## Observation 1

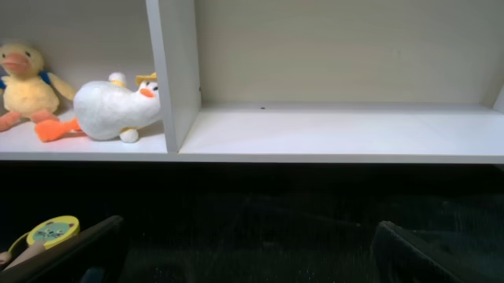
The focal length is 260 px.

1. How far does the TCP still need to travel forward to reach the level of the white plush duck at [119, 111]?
230 millimetres
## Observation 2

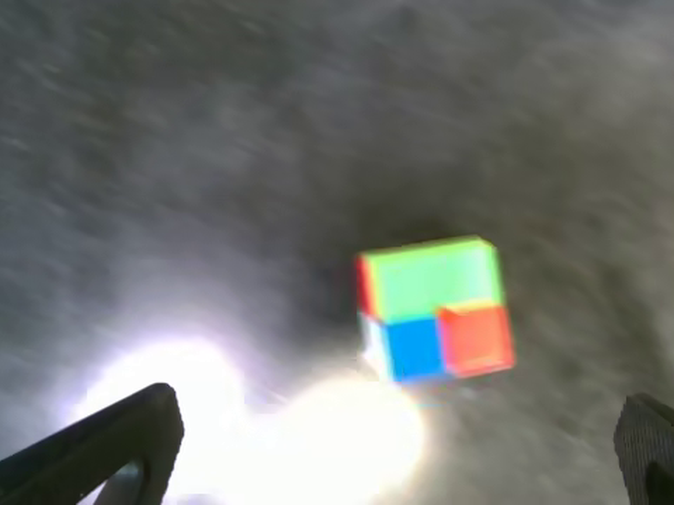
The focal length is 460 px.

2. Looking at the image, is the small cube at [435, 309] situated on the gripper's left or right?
right
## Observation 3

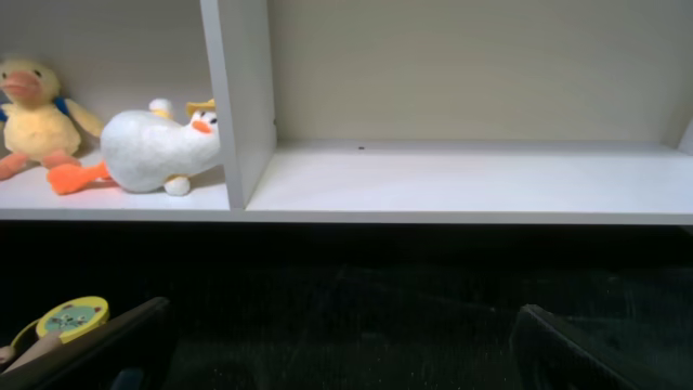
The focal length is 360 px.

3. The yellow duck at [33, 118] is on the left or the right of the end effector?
left
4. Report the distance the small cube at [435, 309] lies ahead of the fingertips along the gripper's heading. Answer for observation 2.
85 millimetres
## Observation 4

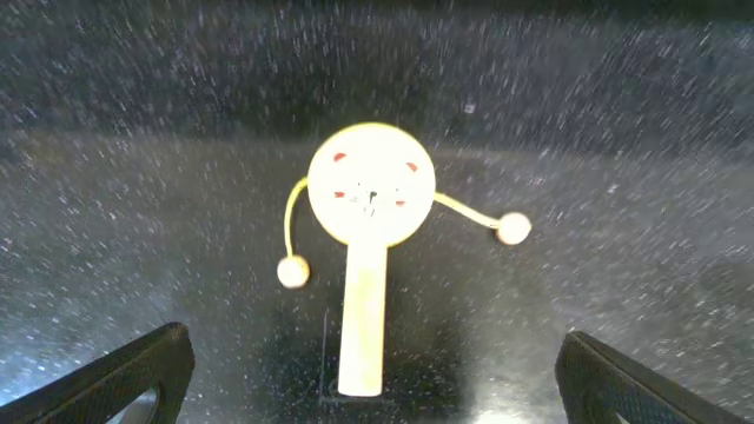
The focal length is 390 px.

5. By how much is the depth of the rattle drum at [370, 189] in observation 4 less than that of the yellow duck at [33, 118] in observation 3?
220 millimetres
